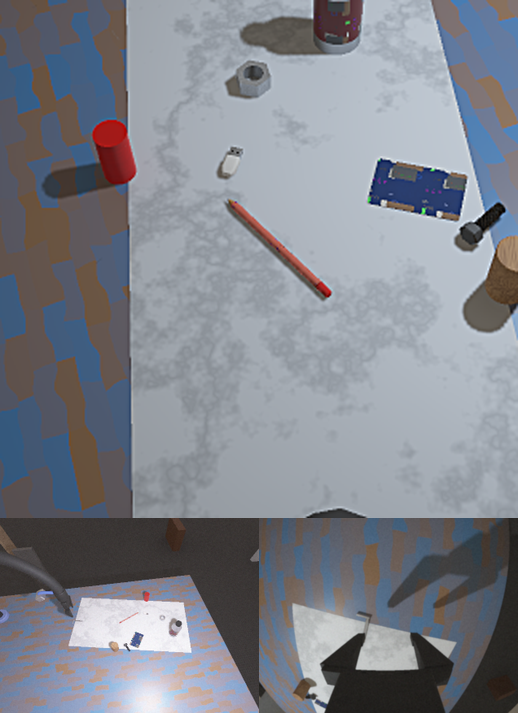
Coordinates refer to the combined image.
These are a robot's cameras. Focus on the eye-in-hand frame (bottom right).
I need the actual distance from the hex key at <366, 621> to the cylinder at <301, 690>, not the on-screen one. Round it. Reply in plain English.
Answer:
The 3D distance between the hex key at <366, 621> and the cylinder at <301, 690> comes to 29 centimetres.
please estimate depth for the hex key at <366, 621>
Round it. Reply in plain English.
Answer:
The hex key at <366, 621> is at a depth of 21 centimetres.
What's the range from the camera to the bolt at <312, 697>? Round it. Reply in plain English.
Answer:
From the viewpoint of this photo, the bolt at <312, 697> is 31 centimetres away.
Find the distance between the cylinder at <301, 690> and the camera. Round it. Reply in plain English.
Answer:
Seen from the camera, the cylinder at <301, 690> lies at a depth of 27 centimetres.
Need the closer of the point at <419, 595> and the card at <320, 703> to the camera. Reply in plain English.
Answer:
In the comparison between the point at <419, 595> and the card at <320, 703>, the closer to the camera is the point at <419, 595>.
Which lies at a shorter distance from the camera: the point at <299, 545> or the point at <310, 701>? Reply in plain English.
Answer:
From the camera's viewpoint, the closer of the point at <299, 545> and the point at <310, 701> is the point at <299, 545>.
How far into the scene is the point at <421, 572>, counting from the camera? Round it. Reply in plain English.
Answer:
The depth of the point at <421, 572> is 18 centimetres.
